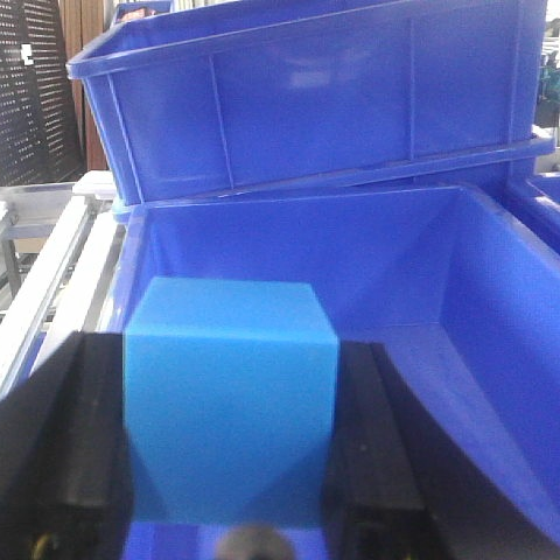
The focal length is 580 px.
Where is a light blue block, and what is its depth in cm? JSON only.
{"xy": [230, 404], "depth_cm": 9.9}
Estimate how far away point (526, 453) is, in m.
0.474
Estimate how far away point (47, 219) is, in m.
1.069
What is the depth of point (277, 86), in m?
0.564
